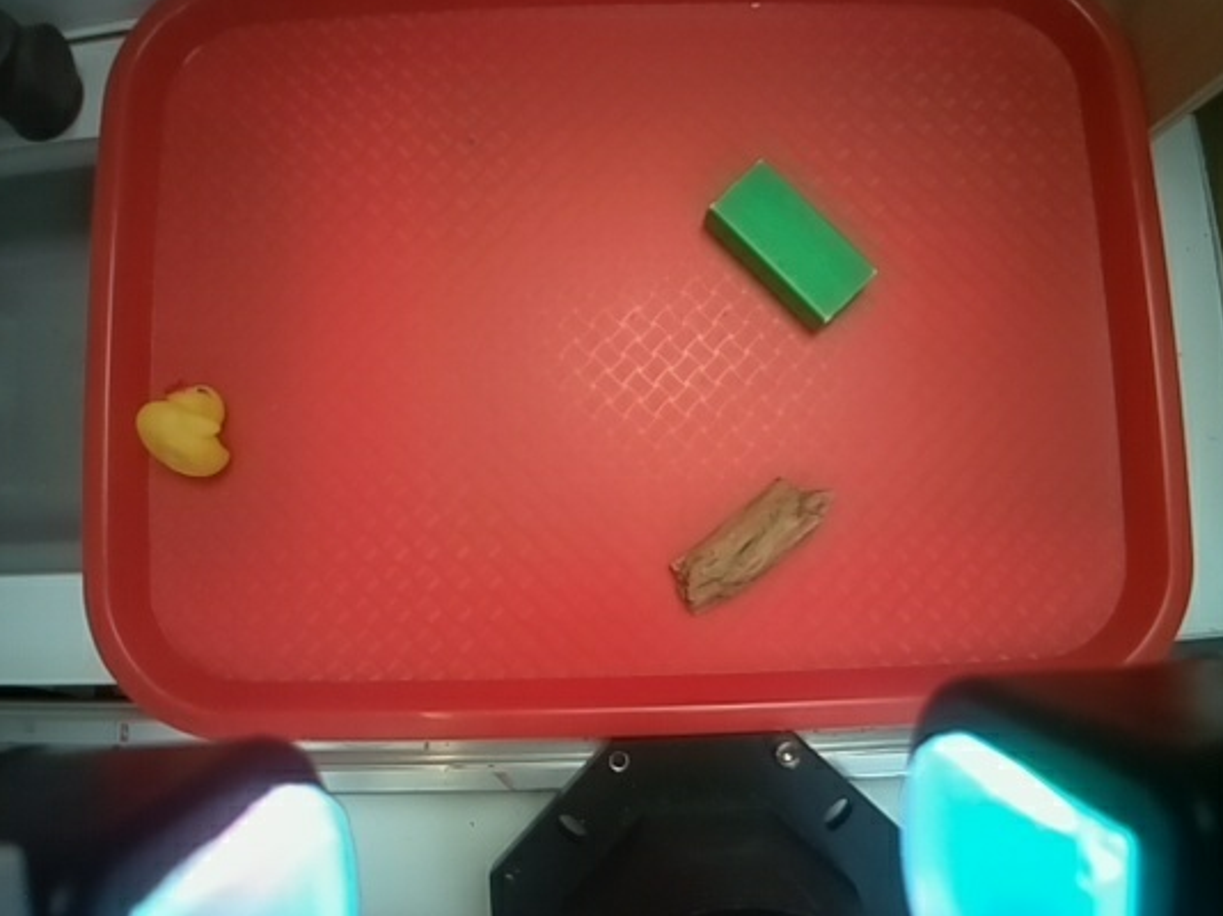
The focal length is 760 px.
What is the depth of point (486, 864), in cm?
27.0
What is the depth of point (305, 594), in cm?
27.0
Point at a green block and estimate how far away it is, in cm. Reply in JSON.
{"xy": [788, 243], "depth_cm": 26.2}
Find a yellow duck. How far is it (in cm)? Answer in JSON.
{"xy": [184, 431], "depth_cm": 25.7}
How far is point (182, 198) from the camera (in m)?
0.279
